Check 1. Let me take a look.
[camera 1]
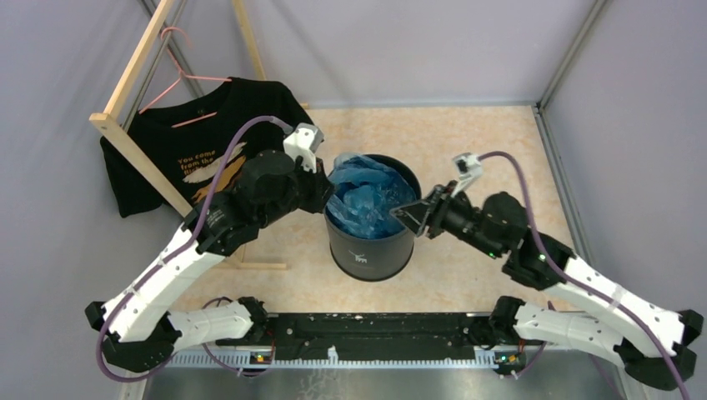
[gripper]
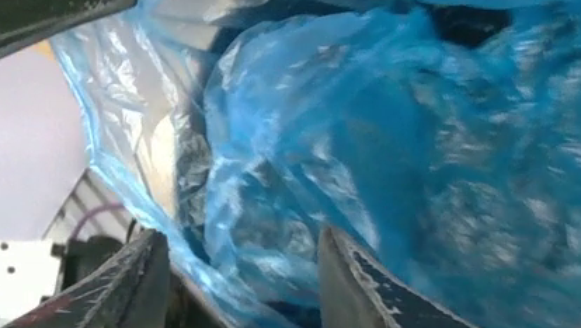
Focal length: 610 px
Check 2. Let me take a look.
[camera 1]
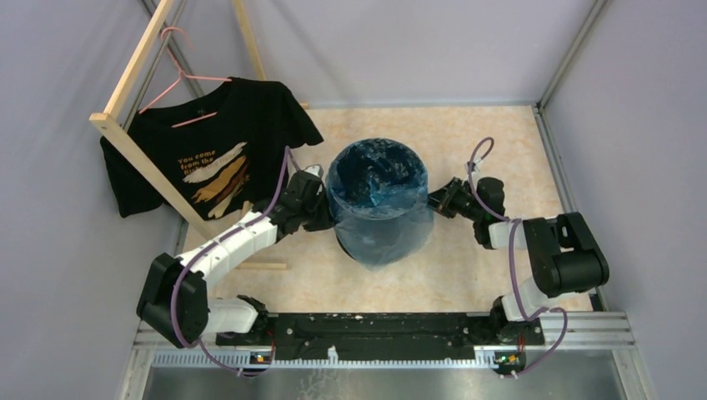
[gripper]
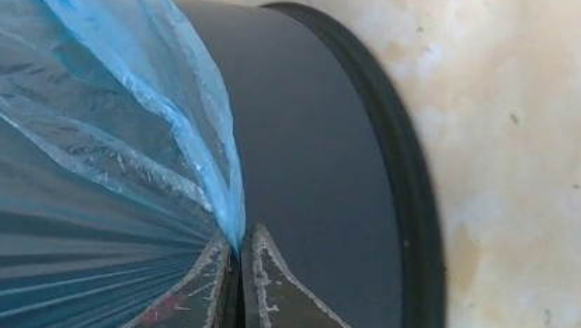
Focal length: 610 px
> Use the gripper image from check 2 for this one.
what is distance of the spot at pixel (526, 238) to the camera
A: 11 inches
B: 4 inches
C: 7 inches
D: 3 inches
C
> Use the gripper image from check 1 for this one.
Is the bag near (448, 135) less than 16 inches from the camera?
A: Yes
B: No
A
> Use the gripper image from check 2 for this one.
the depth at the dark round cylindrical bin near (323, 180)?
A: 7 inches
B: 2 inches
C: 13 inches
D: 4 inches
A
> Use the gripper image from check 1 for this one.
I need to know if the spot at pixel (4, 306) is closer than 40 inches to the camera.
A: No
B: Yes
B
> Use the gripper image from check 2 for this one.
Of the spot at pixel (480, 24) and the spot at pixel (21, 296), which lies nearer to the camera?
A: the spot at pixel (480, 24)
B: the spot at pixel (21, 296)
B
